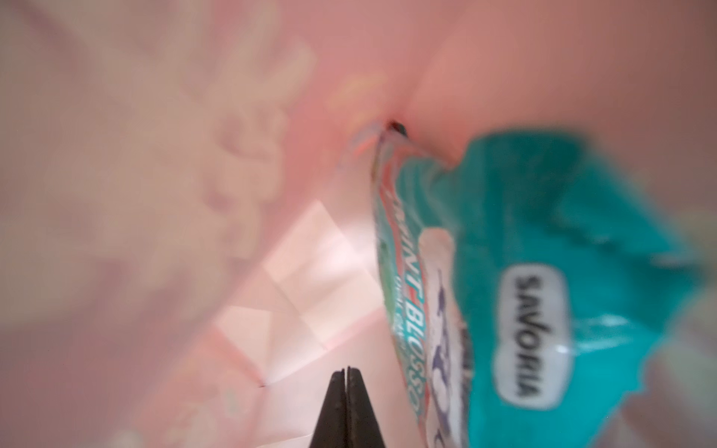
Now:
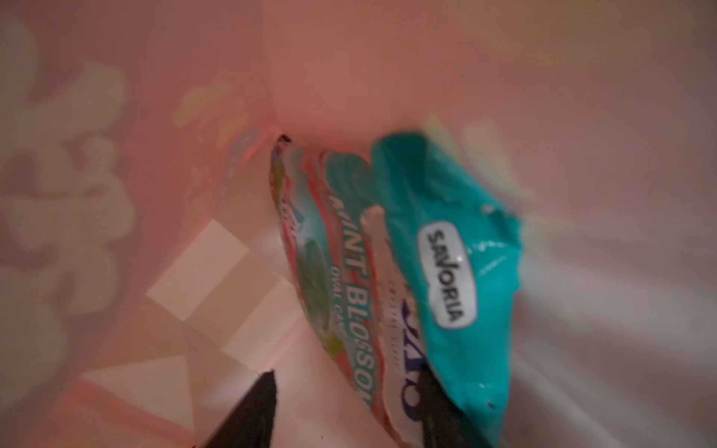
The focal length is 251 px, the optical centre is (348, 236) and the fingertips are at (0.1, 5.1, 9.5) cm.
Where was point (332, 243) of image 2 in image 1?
[397, 253]
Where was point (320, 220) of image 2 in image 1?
[389, 226]
